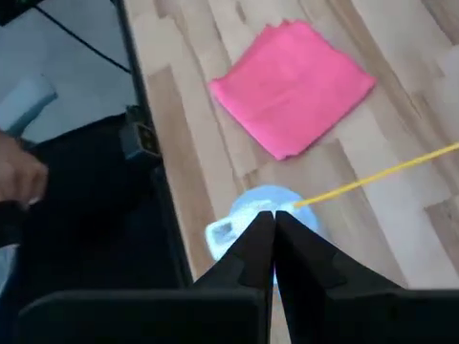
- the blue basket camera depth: No blue basket in this image.
- depth at the microfiber cloth near (295, 86): 393 mm.
